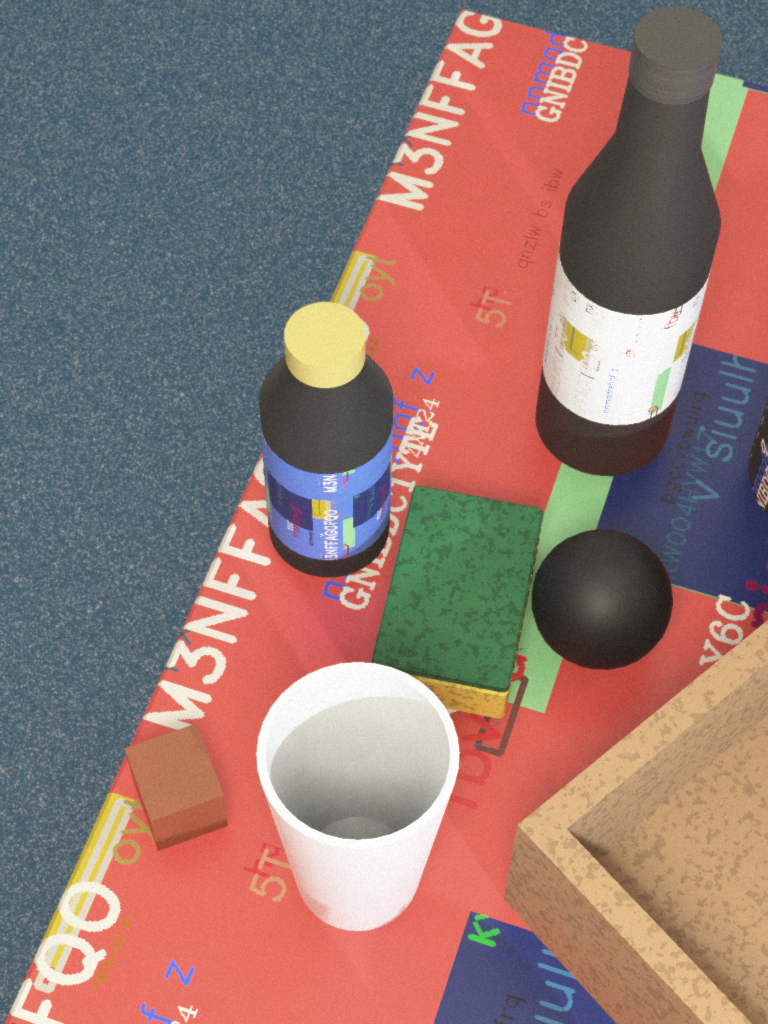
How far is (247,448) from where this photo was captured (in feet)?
5.451

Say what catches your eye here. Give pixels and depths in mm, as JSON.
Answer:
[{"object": "bottle", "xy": [327, 445], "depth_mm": 713}, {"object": "ball", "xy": [602, 599], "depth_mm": 730}]

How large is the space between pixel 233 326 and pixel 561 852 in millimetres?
1135

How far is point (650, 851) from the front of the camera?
730 mm

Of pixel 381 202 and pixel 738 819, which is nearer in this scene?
pixel 738 819

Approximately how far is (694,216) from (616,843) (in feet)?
0.794

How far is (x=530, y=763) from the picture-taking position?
0.752 metres

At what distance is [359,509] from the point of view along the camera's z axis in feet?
2.477

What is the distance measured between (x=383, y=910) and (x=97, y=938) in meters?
0.111

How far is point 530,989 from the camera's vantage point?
0.704 metres

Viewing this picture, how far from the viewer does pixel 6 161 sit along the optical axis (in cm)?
183.3

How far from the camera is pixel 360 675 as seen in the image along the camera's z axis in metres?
0.652

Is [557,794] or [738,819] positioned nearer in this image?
[557,794]

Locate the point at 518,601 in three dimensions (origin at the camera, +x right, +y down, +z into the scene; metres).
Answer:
(0.054, 0.036, 0.755)

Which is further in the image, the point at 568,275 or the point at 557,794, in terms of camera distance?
the point at 568,275

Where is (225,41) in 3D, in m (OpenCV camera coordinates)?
(-0.162, -0.481, 1.922)

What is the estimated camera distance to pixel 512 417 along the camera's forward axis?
83.9 cm

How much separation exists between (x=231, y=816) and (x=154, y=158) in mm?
1205
